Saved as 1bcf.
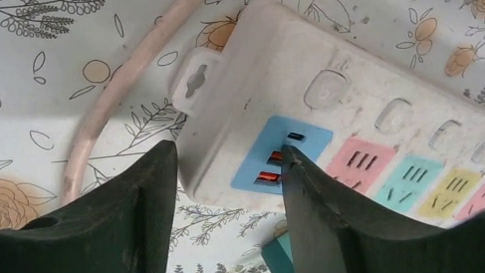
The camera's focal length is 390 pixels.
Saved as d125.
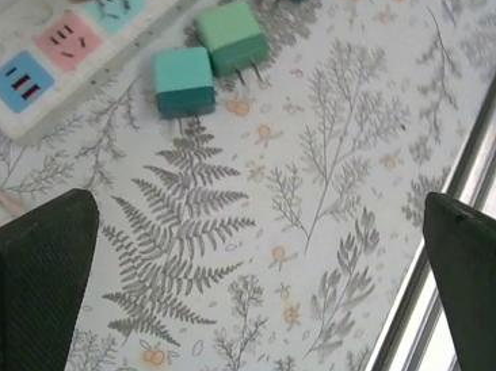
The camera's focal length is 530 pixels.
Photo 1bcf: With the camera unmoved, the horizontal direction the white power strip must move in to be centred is left.
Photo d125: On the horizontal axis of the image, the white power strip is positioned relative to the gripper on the left.
